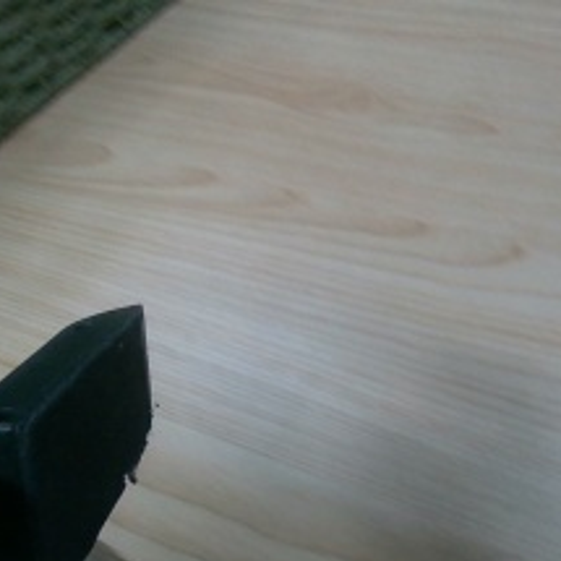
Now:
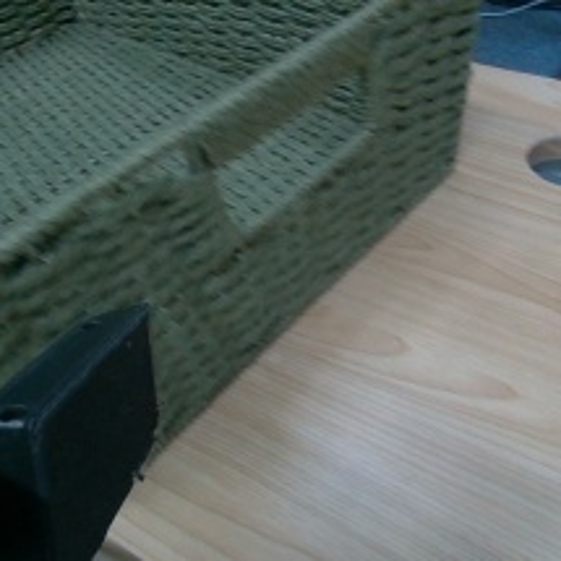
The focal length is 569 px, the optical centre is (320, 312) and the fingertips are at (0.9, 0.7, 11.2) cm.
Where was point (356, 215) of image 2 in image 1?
[40, 19]
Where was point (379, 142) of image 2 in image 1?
out of view
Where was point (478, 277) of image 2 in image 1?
[197, 81]
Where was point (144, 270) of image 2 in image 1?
out of view
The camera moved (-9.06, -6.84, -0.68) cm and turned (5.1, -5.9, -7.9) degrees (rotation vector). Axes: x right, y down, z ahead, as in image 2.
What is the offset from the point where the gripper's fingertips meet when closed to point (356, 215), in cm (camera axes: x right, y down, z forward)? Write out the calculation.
In image 1: (40, 19)
Lens distortion: small
Corrected for the turn = (40, 19) rotated by (-5.1, 5.9, 7.9) degrees = (155, 62)
Shift in x = 155 - 356 = -201 px
Pixels from centre = 155 - 320 = -165 px
Depth = (focal length * move right - pixels from centre * move ahead) / shift = (569 * (-9.06) - (-165) * (-0.68)) / (-201) = (-5155.14 - 112.2) / (-201) = -5267.34 / (-201) = 26.2 cm
Right of the camera = (x - centre x) * depth / focal length = (356 - 320) * 26.2 / 569 = 1.7 cm
Down from the camera = (y - centre y) * depth / focal length = (215 - 312) * 26.2 / 569 = -4.5 cm
Offset = (right, down, depth) - fingertips = (1.7, -4.5, 26.2) - (0.9, 0.7, 11.2) = (0.8, -5.2, 15.0) cm
Between the fingers? no
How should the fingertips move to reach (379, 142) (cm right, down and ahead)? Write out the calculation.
In image 1: out of view, so can't triangulate
Estimated depth ~ 24.7 cm
Right of the camera = (x - centre x) * depth / focal length = (379 - 320) * 24.7 / 569 = 2.6 cm
Down from the camera = (y - centre y) * depth / focal length = (142 - 312) * 24.7 / 569 = -7.4 cm
Offset = (right, down, depth) - fingertips = (2.6, -7.4, 24.7) - (0.9, 0.7, 11.2) = (1.7, -8.1, 13.5) cm
Between the fingers? no
